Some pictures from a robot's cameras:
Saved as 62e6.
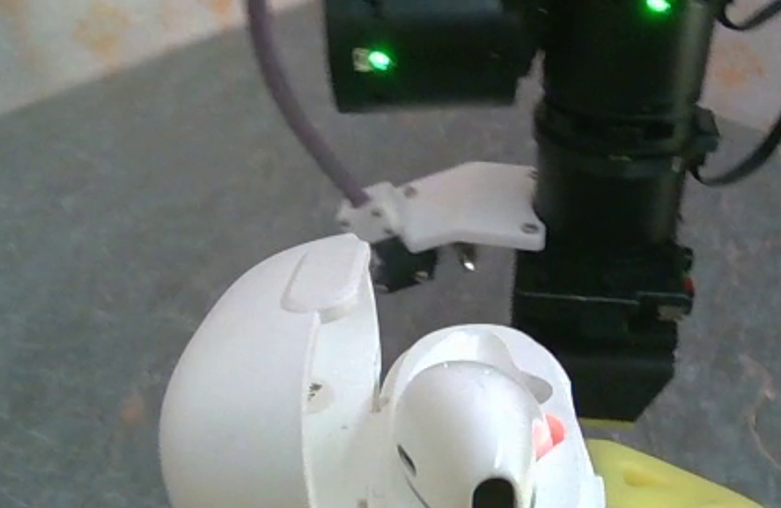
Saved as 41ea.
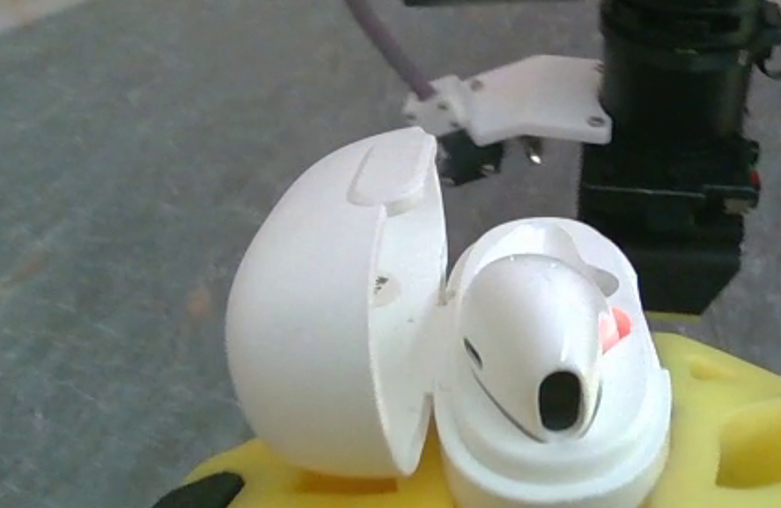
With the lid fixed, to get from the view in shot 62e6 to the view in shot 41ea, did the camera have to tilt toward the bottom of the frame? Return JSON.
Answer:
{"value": "yes"}
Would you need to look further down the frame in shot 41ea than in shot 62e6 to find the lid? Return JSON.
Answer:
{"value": "no"}
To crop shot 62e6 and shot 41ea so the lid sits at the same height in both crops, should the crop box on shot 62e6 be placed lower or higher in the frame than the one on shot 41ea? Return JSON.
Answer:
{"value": "lower"}
